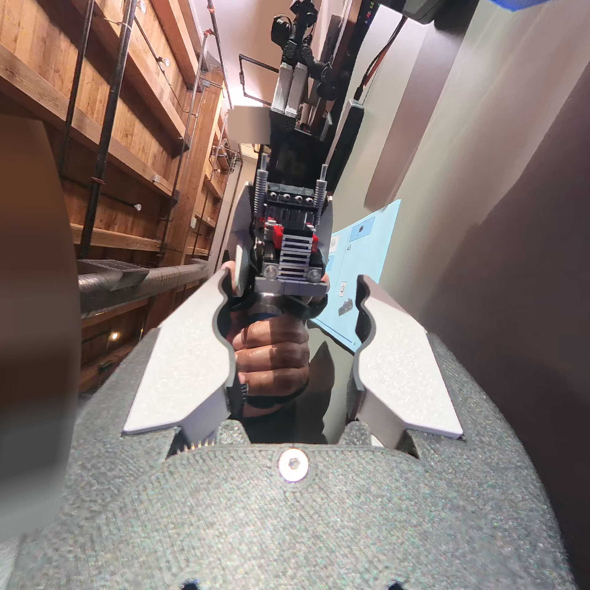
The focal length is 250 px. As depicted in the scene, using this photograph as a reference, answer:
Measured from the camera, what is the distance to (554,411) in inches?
2.83

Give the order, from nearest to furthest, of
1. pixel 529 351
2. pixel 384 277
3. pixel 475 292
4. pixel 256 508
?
pixel 256 508, pixel 529 351, pixel 475 292, pixel 384 277

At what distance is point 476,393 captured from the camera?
7.0cm

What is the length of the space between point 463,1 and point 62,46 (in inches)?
164.52

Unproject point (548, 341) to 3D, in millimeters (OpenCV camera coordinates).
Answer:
(80, 15, 78)

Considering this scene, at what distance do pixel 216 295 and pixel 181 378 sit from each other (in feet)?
0.143

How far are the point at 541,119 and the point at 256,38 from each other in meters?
6.064

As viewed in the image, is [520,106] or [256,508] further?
[520,106]

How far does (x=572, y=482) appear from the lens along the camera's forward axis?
2.56 inches

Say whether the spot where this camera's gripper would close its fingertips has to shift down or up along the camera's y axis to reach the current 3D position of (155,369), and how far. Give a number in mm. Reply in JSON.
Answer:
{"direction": "down", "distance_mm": 37}

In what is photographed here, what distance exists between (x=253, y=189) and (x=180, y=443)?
0.151m

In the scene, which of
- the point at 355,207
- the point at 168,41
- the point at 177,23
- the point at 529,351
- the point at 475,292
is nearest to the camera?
the point at 529,351

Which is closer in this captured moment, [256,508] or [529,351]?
[256,508]

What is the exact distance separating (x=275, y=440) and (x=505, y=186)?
0.294 metres

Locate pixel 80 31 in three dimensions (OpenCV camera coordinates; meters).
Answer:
(-2.335, -2.870, 2.693)

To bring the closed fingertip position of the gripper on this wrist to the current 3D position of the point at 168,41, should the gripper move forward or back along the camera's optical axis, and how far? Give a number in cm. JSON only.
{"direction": "forward", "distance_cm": 415.5}

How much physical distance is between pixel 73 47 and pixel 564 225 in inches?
175.25

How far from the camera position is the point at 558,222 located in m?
0.083

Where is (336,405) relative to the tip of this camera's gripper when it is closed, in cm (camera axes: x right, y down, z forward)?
(3.7, 11.0, 6.0)

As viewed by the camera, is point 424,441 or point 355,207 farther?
point 355,207

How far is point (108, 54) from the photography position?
10.259 ft

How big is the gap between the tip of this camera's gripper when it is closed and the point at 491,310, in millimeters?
99

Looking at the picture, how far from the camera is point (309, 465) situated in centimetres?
5.1

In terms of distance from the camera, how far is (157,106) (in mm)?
4143

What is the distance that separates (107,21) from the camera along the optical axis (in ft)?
8.730

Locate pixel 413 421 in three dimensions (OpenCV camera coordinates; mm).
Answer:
(30, 32, 63)

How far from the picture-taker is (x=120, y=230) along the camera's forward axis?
4.388m
